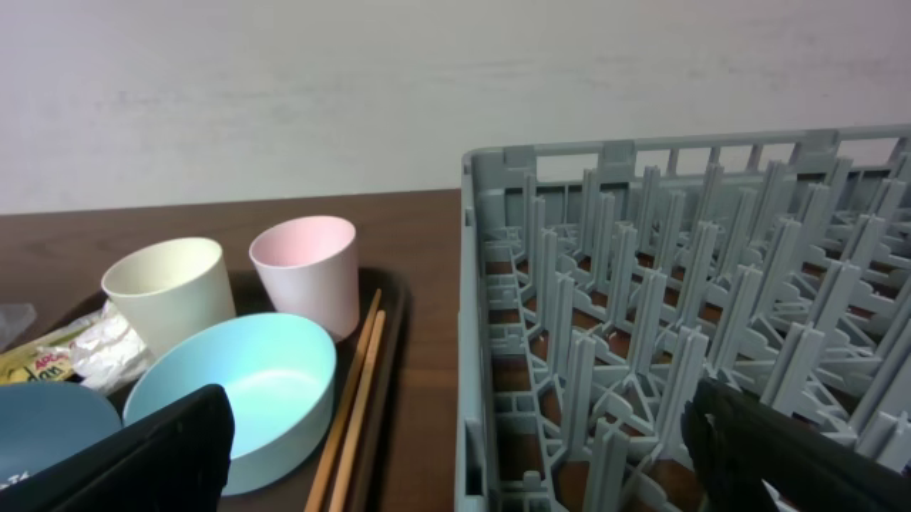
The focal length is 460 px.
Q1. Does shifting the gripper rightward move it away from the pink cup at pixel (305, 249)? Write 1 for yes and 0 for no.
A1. 1

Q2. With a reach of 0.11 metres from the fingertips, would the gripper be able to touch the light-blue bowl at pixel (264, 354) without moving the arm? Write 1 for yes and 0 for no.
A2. 0

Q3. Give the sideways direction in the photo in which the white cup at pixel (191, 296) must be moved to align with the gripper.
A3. right

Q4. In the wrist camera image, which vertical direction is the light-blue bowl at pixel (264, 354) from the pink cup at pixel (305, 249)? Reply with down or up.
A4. down

